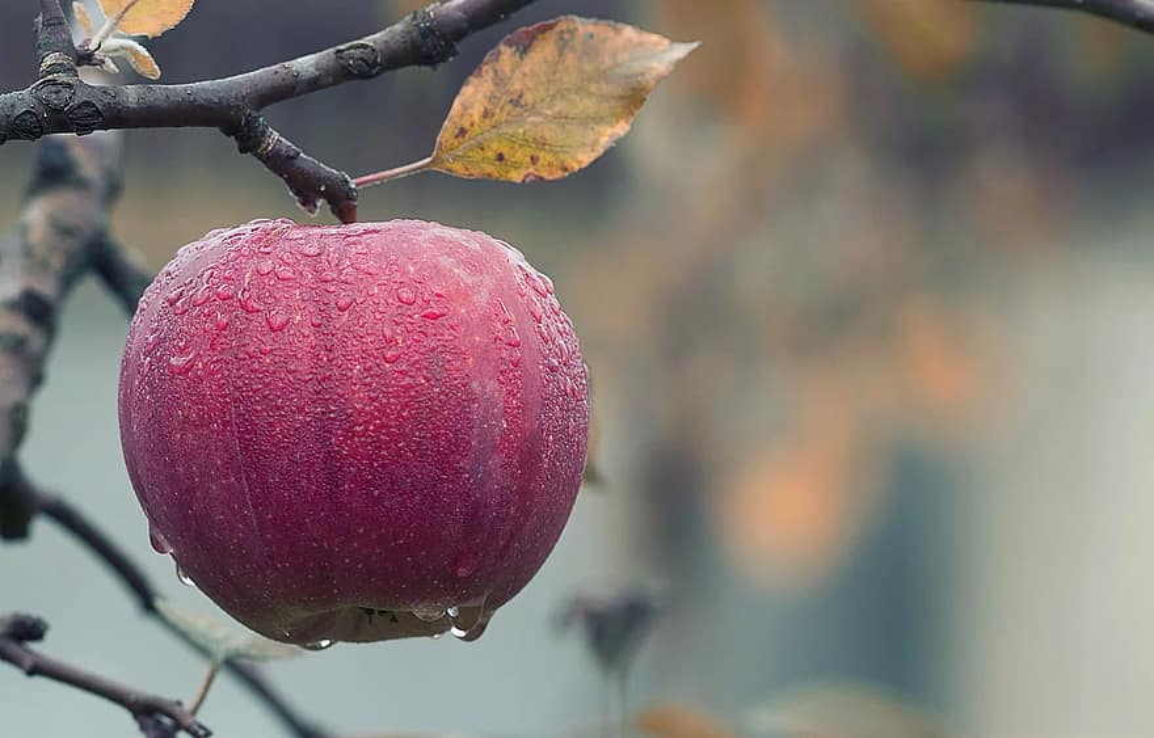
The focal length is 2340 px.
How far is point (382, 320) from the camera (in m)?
0.380
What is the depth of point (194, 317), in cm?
38.2
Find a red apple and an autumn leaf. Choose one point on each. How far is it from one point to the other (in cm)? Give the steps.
Red apple: pixel (356, 425), depth ~ 37.5 cm
Autumn leaf: pixel (547, 102), depth ~ 39.9 cm
Offset across the image ~ 6.2 cm
Depth offset = 39.9 - 37.5 = 2.4 cm
Total distance = sqrt(offset across the image**2 + depth offset**2) = sqrt(6.2**2 + 2.4**2) = 6.6 cm
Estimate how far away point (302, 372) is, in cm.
37.7
